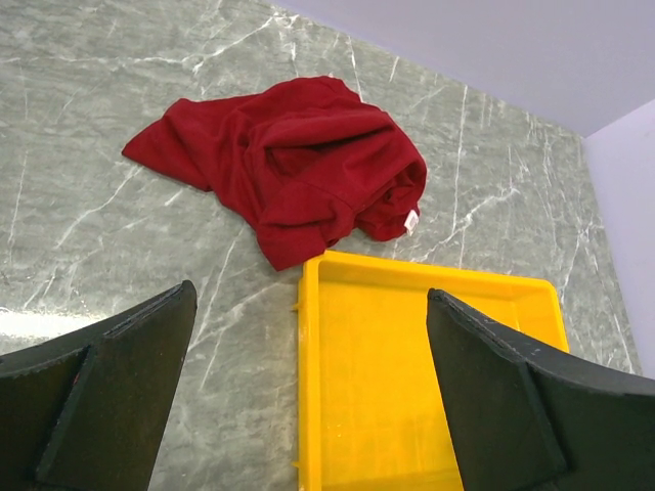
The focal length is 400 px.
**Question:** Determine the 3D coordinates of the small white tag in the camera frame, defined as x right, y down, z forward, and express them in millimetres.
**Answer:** 107, -38, 494

